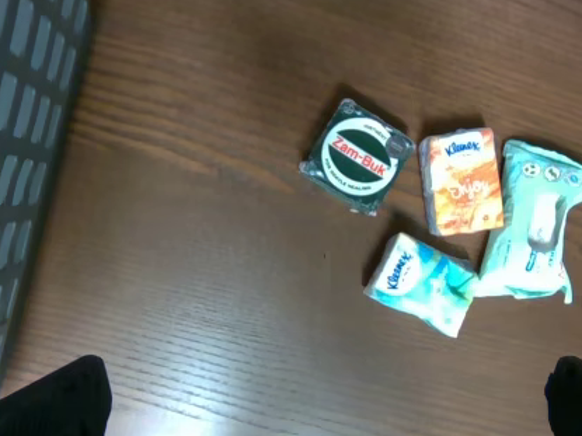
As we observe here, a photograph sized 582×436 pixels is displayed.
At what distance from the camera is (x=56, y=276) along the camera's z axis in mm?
333

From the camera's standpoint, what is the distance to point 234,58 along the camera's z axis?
1.117 feet

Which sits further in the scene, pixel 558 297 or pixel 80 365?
pixel 558 297

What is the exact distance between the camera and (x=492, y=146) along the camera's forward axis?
0.32 metres

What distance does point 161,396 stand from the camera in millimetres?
337

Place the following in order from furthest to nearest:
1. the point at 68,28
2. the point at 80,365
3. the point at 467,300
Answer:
the point at 467,300 → the point at 68,28 → the point at 80,365

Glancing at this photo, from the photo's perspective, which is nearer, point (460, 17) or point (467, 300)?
point (467, 300)

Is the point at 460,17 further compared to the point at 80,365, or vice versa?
the point at 460,17

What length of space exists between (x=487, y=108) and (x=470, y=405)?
0.24m

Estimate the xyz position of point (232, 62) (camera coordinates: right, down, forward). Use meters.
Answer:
(-0.043, -0.115, 0.341)

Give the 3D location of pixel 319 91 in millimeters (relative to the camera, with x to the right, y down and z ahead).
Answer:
(22, -95, 344)

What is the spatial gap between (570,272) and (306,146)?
240 mm

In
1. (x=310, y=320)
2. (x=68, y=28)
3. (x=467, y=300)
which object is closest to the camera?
(x=68, y=28)

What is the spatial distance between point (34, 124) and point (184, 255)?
5.05 inches

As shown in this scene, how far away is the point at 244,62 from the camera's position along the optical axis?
341mm

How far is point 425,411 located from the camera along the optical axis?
0.35 m

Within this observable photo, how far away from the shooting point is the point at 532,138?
13.99 inches

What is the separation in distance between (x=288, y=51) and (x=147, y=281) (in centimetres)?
19.8

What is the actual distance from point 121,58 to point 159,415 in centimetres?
26.0

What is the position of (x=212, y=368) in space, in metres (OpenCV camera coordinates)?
(-0.057, 0.111, 0.339)

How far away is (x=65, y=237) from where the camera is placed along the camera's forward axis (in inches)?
13.11

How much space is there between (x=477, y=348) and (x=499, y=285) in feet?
0.20

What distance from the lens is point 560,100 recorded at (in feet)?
1.17
